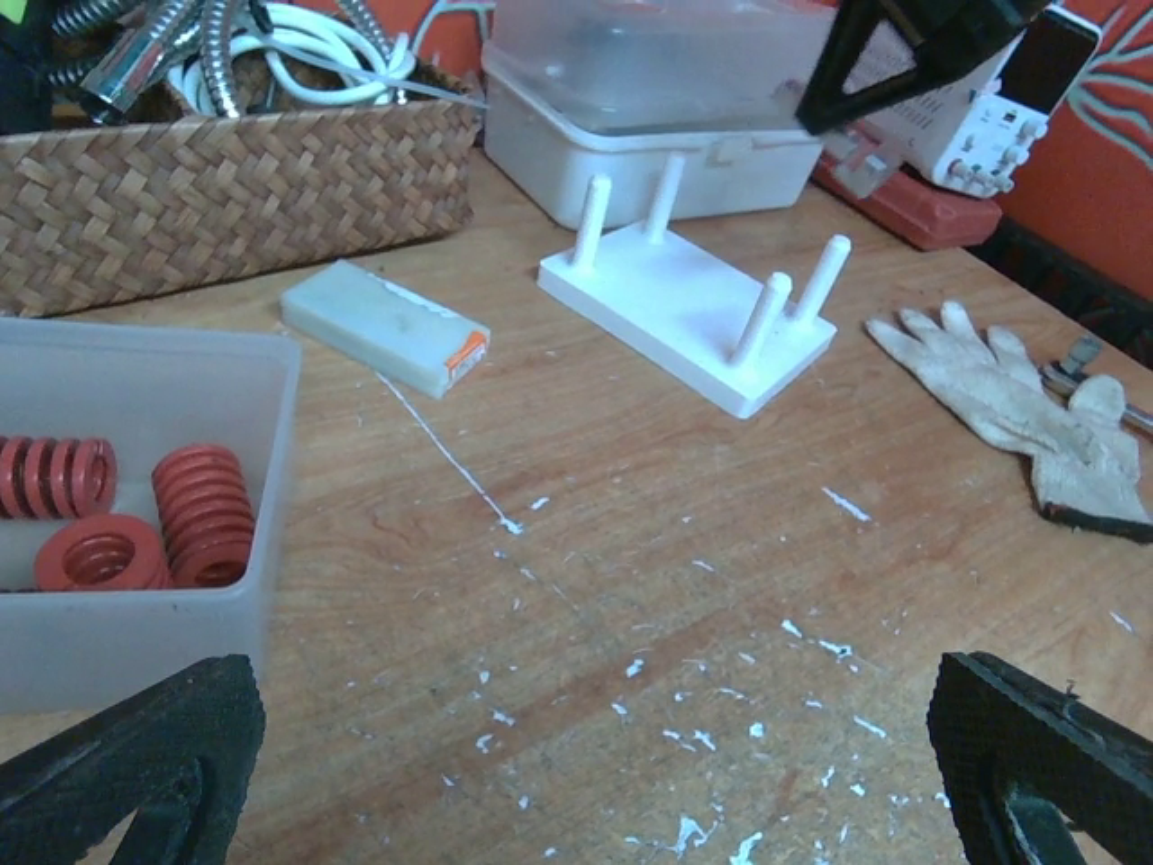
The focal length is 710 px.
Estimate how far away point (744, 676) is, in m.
0.272
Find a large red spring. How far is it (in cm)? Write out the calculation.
Location: (54, 478)
Edges: (58, 440), (58, 518)
Span in the image = 518 - 440 = 78 px
Actual span: about 2.8 cm
Distance = focal length * actual span / span in the image = 710 * 2.8 / 78 = 25.5 cm
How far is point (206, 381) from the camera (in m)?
0.250
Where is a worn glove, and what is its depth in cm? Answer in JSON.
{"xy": [1087, 460], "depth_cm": 41.5}
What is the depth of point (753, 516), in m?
0.336
